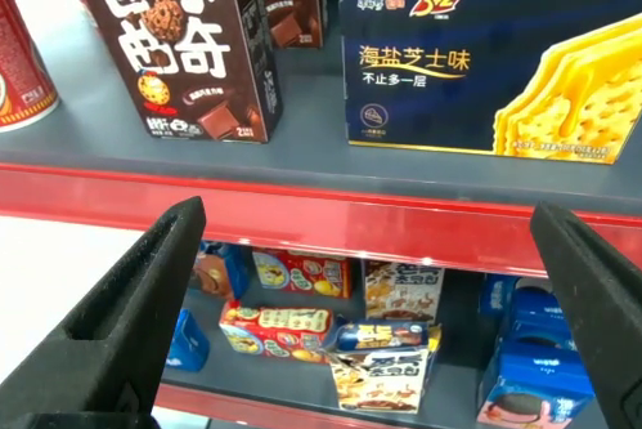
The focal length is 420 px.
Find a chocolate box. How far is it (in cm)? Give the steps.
Location: (189, 45)
Edge pixels: (119, 70), (274, 70)
Size in pixels = 274 - 119 = 155 px
Physical size ≈ 9.5 cm
Distance from the camera = focal length · physical size / size in pixels = 420 · 9.5 / 155 = 25.7 cm
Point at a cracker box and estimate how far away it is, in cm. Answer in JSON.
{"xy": [510, 77], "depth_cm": 21.4}
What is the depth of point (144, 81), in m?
0.261
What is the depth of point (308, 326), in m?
0.530
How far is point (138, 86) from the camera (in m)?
0.265
